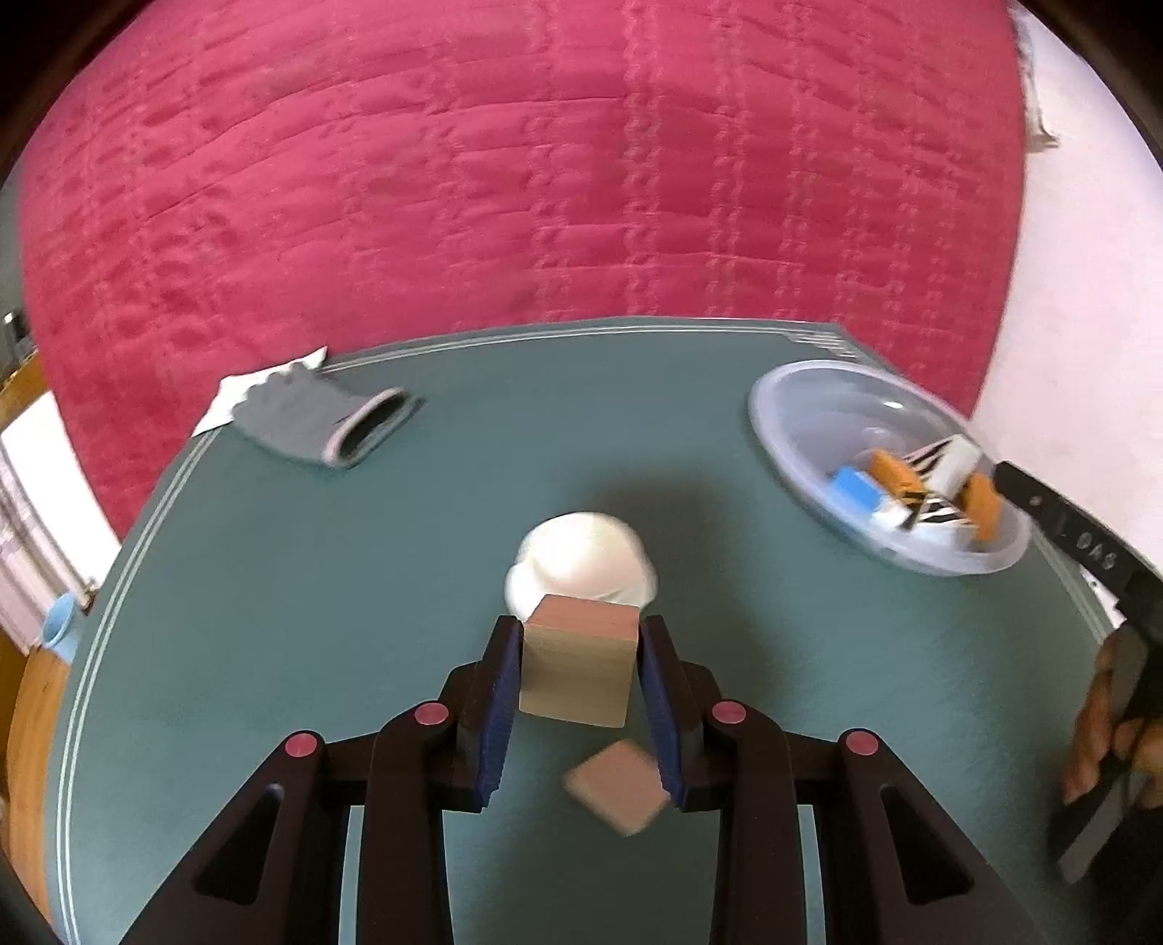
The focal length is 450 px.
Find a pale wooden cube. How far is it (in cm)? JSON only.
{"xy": [576, 662], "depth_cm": 11.1}
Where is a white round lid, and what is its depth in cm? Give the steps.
Position in the image: (582, 564)
Endpoints: (509, 569), (647, 557)
Span in pixels = sqrt((647 - 509)**2 + (569 - 557)**2) = 139 px
Actual span ~ 6.0 cm
Distance = focal length * actual span / span in pixels = 450 * 6.0 / 139 = 19.4 cm
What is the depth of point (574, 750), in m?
0.152
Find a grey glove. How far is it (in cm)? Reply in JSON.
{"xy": [328, 429], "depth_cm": 28.2}
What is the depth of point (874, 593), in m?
0.199
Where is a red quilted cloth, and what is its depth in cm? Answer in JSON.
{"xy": [509, 182], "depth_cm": 35.3}
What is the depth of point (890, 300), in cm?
48.5
